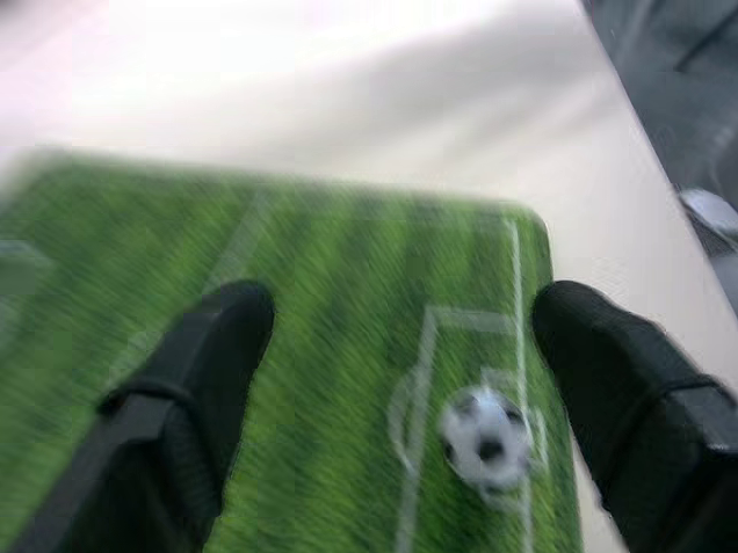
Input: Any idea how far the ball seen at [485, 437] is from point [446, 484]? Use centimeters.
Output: 1.6
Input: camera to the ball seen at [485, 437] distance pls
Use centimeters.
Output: 12.4
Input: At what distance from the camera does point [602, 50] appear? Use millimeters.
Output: 288
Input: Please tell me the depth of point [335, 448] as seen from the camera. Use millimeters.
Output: 131
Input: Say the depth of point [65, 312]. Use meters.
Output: 0.170
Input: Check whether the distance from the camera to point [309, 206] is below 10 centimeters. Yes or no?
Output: No
